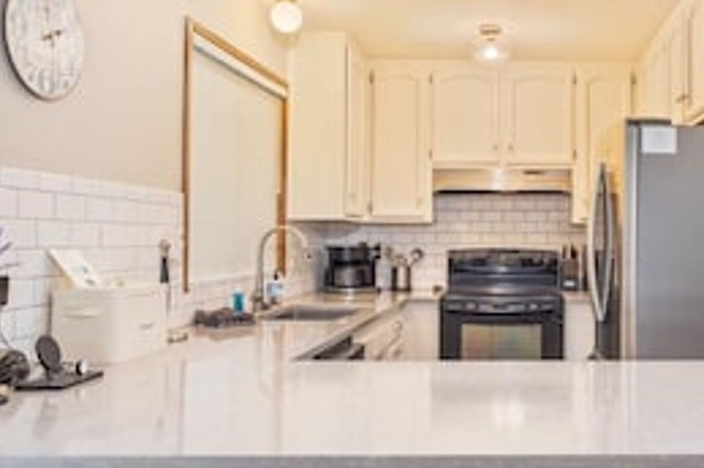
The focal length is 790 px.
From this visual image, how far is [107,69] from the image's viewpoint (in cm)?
247

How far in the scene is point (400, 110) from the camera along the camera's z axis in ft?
15.0

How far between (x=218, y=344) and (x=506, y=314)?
1736 mm

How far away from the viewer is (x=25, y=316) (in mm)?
2134

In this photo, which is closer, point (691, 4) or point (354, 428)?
point (354, 428)

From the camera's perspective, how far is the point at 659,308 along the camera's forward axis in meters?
2.78

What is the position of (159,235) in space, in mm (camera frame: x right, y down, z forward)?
(-591, -5, 2823)

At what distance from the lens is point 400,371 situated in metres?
1.89

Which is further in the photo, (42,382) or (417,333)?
(417,333)

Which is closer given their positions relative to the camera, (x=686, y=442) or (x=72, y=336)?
(x=686, y=442)

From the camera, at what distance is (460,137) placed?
446 cm

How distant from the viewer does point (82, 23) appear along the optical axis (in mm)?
2328

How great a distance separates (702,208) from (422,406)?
1.74 m

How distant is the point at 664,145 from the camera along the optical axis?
2.75 metres

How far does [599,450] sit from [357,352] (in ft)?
6.12

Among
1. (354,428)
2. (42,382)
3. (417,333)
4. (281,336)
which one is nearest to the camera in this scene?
(354,428)

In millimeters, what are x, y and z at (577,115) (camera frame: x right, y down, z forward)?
(1283, -670, 4300)

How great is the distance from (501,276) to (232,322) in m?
1.70

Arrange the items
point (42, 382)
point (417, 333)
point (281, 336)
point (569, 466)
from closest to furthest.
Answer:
point (569, 466) → point (42, 382) → point (281, 336) → point (417, 333)

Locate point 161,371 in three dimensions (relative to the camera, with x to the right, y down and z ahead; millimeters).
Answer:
(-420, 319, 2068)

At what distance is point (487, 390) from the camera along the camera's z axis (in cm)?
163

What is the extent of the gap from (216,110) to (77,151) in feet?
3.63

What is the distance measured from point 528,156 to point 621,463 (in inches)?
133
